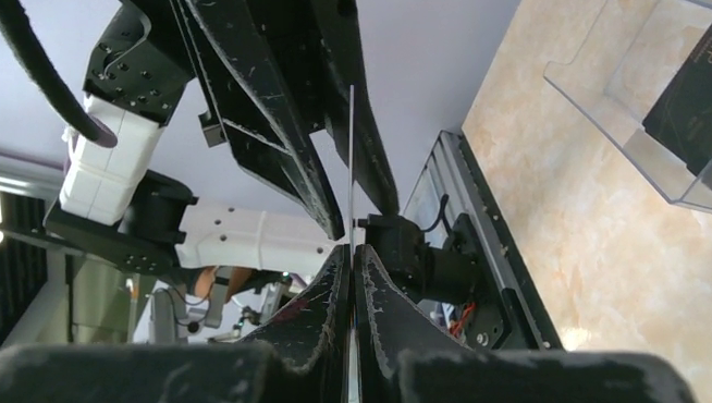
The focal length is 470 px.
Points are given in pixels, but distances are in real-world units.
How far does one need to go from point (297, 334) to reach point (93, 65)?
0.950ft

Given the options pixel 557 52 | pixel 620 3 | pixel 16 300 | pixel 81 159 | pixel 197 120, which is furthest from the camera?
pixel 16 300

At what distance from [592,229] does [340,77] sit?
30.5cm

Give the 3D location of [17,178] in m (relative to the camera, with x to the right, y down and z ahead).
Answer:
(-0.570, -0.040, 0.799)

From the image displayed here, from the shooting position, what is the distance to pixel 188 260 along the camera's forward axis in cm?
49.1

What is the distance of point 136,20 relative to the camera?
27.7cm

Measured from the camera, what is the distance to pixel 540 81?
523 mm

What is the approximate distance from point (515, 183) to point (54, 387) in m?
0.540

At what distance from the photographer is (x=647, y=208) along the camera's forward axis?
339 millimetres

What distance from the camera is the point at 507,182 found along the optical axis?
54.7 centimetres

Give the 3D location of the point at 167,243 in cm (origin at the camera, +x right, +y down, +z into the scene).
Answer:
(-19.0, 4.2, 47.9)

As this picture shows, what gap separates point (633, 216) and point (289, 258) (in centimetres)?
31.9

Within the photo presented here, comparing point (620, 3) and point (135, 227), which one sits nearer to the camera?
point (620, 3)

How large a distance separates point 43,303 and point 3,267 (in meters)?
0.622

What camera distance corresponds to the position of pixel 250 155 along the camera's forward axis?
21.3 cm

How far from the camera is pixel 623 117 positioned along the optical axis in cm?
38.2

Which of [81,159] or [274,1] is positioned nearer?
[274,1]

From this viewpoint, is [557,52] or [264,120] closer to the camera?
[264,120]

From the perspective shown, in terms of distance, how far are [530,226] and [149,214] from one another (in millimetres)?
388

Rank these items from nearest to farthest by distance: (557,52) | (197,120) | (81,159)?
(81,159), (557,52), (197,120)

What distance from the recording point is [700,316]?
0.925ft

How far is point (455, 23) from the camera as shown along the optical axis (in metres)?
0.687

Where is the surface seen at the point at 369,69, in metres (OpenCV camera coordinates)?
(0.022, -0.207, 0.731)
